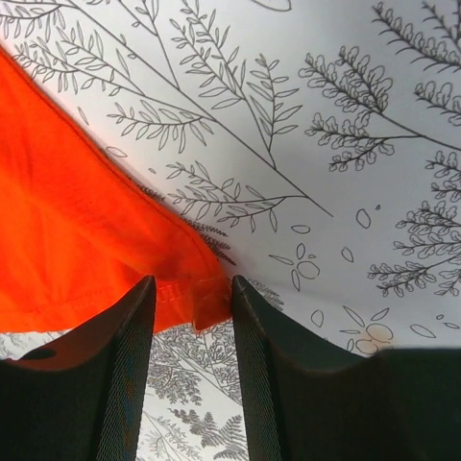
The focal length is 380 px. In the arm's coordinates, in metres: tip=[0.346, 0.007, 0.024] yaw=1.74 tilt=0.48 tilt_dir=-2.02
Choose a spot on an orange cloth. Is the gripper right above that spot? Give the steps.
Orange cloth: at (19, 232)
Going straight down, the gripper lands at: (198, 274)
Error right in the image ≈ -0.109 m
Error up in the image ≈ -0.012 m, after correcting for the viewing angle (in raw pixels, the point is above the landing spot)
Image right, in the arm's axes = (cos(yaw), sin(yaw)) = (cos(1.74), sin(1.74)) = (-0.168, 0.986)
Image up, in the arm's axes = (-sin(yaw), cos(yaw)) = (-0.986, -0.168)
Move = error right * image right + error up * image up = -0.109 * (-0.168, 0.986) + (-0.012) * (-0.986, -0.168) = (0.030, -0.105) m
Target = tip + move = (0.346, 0.007) + (0.030, -0.105) = (0.376, -0.098) m
Length of the move = sqrt(0.030^2 + (-0.105)^2) = 0.109 m
Lined up (within 0.02 m)? 0.109 >= 0.02, so no
